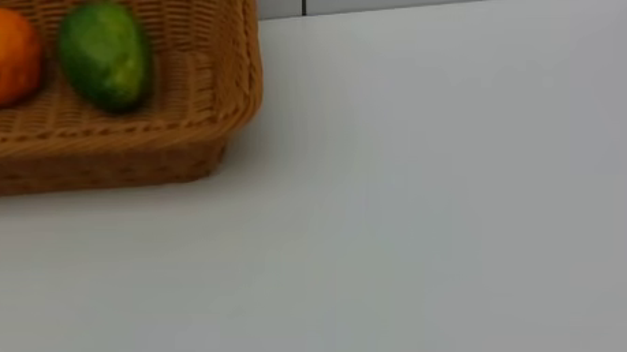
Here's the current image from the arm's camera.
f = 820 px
Before I pick it up, is the green fruit wider than 4cm?
[1] Yes
[2] No
Answer: [1]
What's the depth to the tan basket?
[1] 50.2cm
[2] 75.1cm
[3] 112.5cm
Answer: [1]
Along the viewing direction, how far away is the green fruit?
[1] 250.6cm
[2] 26.2cm
[3] 118.1cm
[4] 55.6cm
Answer: [4]
